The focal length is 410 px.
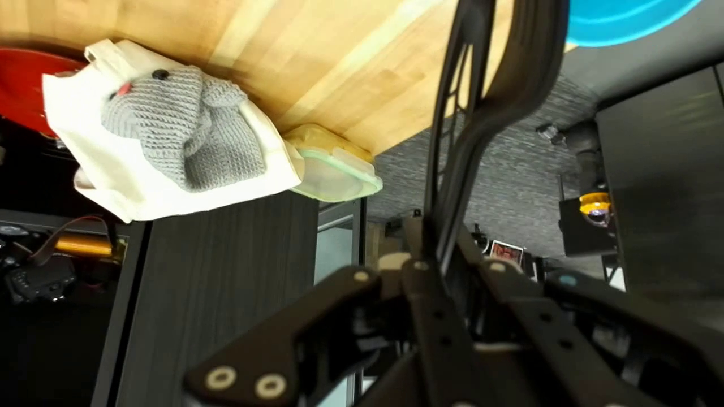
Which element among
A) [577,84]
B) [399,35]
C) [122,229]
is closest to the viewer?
[399,35]

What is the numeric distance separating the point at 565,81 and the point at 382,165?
4.836 feet

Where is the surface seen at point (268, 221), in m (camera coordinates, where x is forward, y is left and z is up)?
(1.021, 0.230, -0.044)

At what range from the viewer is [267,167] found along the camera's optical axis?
592 mm

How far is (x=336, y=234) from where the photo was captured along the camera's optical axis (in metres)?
3.91

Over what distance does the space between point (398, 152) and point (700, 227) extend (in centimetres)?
185.3

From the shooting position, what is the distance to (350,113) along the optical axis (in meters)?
0.62

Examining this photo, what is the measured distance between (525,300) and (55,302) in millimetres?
1212

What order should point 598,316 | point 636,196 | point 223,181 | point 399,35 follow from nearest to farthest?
point 598,316 < point 399,35 < point 223,181 < point 636,196

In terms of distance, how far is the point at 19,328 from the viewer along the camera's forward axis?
96.7cm

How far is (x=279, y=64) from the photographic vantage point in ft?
1.70

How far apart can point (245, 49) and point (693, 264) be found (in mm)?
1886

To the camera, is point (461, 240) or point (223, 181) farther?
point (223, 181)

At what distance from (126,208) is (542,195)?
3.39 metres

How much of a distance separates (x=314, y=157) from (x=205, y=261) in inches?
17.43

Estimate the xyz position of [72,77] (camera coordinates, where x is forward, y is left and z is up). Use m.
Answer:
(0.469, 0.328, 0.143)

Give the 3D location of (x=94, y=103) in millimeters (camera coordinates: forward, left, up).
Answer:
(487, 314, 118)

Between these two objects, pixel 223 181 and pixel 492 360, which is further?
pixel 223 181

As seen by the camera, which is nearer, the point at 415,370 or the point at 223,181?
the point at 415,370

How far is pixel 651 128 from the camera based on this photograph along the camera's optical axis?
193.7 centimetres

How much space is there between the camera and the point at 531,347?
0.09m

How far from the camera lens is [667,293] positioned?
5.482ft

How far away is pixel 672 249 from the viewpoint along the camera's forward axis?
5.593 feet
